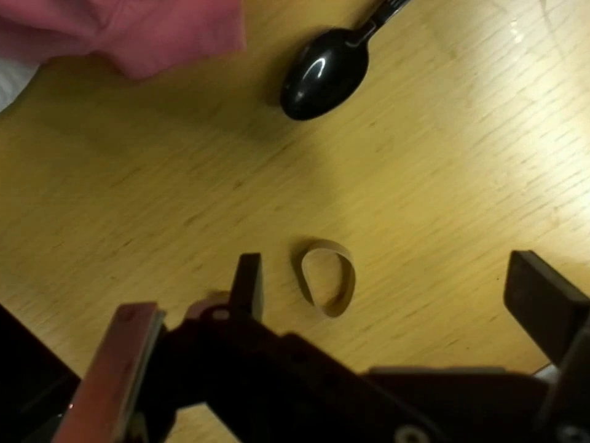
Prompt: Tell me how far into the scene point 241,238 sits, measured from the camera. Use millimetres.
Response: Approx. 287 mm.

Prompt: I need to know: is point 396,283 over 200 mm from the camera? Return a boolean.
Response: True

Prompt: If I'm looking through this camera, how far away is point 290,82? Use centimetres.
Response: Approx. 24.2 cm.

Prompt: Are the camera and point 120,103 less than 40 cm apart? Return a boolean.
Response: True

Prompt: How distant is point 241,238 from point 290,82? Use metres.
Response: Approx. 0.101 m.

